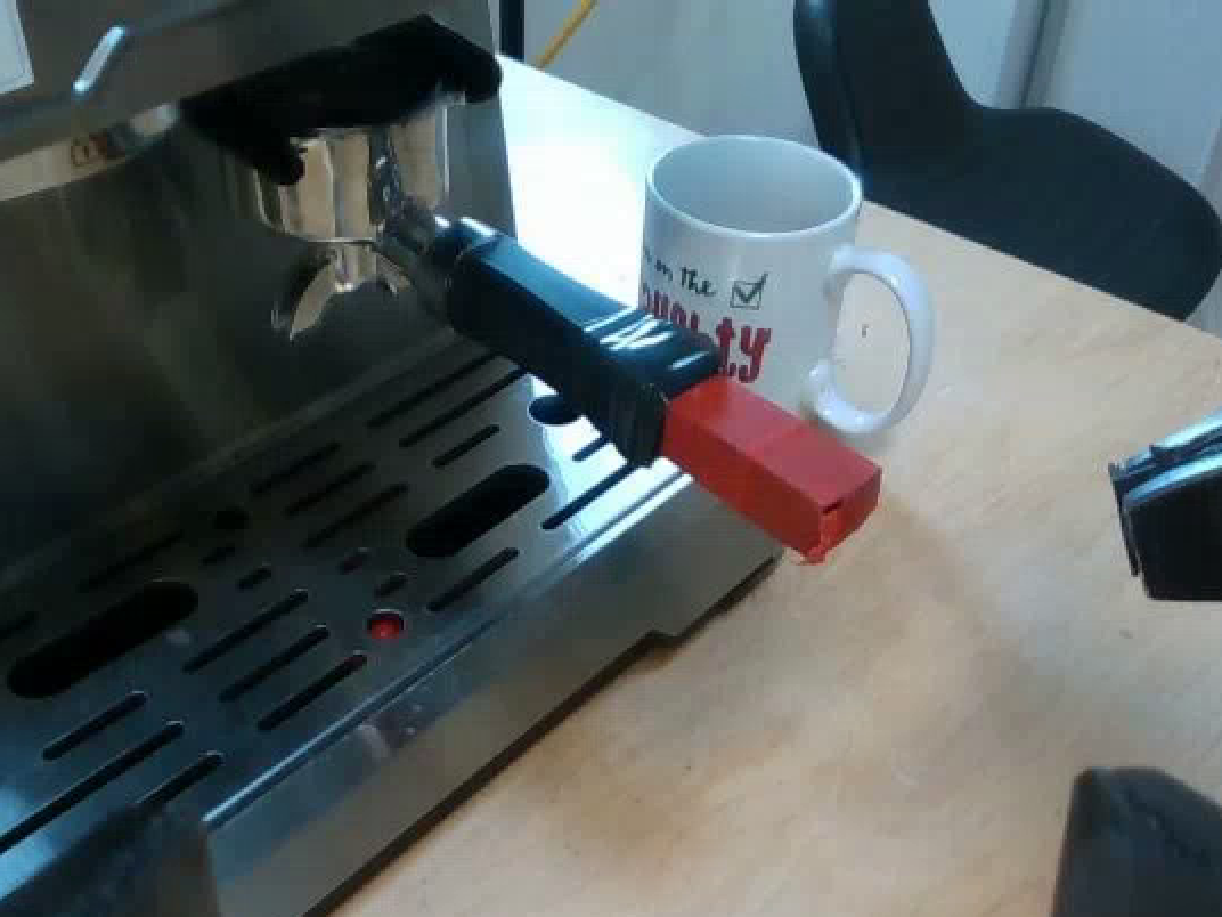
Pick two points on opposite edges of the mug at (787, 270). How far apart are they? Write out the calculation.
Actual size ≈ 11.9 cm
Edges: (646, 191), (930, 351)
Size in the image = √((930 - 646)² + (351 - 191)²) = 326 px
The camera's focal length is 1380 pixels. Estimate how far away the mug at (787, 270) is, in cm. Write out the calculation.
Distance from the camera = focal length × actual size / size in the image = 1380 × 11.9 / 326 = 50.4 cm
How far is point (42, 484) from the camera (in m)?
0.39
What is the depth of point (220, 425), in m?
0.43
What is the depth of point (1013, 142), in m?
1.15
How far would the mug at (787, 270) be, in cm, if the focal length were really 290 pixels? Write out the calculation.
Distance from the camera = focal length × actual size / size in the image = 290 × 11.9 / 326 = 10.6 cm
